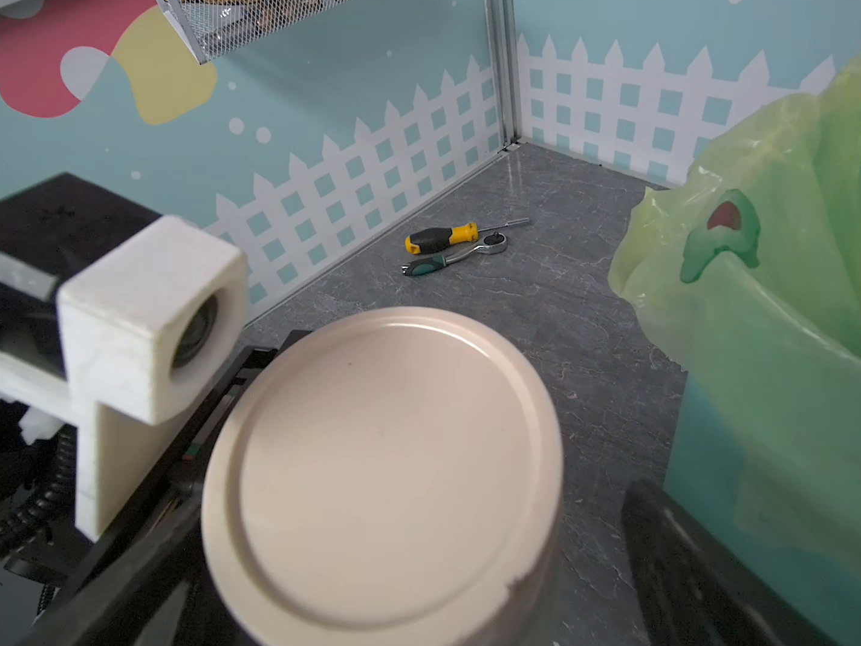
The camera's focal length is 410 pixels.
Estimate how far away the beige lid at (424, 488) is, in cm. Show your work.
Real size ≈ 7.6 cm
Endpoints: (204, 488), (560, 488)
Apparent size = 560 - 204 = 356 px
Depth = focal length · real size / apparent size = 410 · 7.6 / 356 = 8.8 cm
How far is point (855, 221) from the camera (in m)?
0.207
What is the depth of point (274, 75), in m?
0.559
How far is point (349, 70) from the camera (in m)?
0.614
